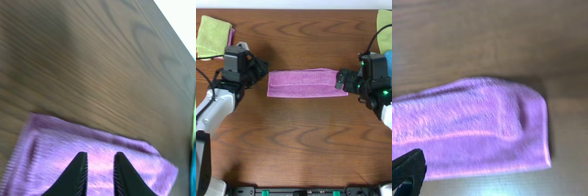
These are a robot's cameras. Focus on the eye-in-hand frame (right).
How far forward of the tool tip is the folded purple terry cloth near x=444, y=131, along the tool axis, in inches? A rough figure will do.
Roughly 5 inches
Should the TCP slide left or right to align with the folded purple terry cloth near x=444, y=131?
Left
